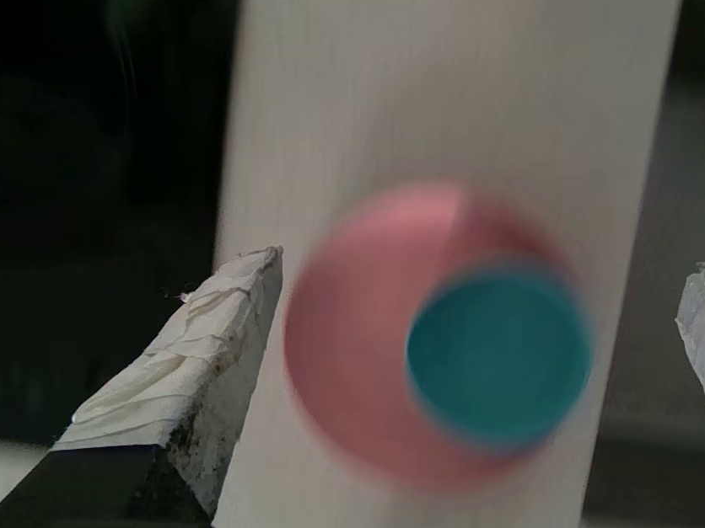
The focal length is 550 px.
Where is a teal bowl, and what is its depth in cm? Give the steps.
Location: (500, 341)
Edges: (418, 399), (584, 316)
Size in the image = √((584 - 418)² + (399 - 316)²) = 186 px
Actual size ≈ 12.1 cm
Depth = focal length · actual size / size in the image = 550 · 12.1 / 186 = 35.8 cm
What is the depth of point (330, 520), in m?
0.393
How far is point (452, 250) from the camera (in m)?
0.361
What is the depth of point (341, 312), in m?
0.367
